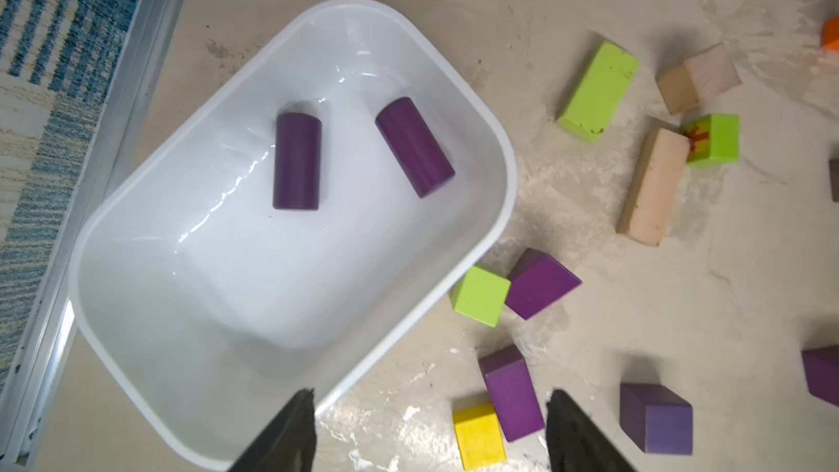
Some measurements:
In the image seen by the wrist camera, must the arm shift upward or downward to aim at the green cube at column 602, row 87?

up

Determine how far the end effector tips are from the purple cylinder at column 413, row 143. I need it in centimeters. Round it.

16

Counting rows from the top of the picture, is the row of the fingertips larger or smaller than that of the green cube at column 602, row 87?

larger

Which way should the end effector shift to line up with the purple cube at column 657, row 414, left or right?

right

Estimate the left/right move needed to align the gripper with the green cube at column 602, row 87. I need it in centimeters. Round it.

right by 12

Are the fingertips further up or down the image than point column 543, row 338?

down

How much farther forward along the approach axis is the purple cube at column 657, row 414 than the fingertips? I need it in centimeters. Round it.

8

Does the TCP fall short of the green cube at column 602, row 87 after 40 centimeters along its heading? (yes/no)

no

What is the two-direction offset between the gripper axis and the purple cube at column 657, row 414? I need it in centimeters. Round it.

right by 14, down by 12

